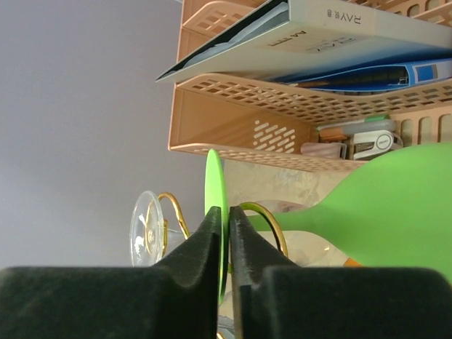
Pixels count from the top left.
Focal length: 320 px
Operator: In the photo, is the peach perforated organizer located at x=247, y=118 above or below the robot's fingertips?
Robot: The peach perforated organizer located at x=247, y=118 appears above the robot's fingertips in the photo.
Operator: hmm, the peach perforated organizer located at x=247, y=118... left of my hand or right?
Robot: Right, I think.
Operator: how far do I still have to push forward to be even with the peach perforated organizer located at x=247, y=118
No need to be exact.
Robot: It's 281 mm.
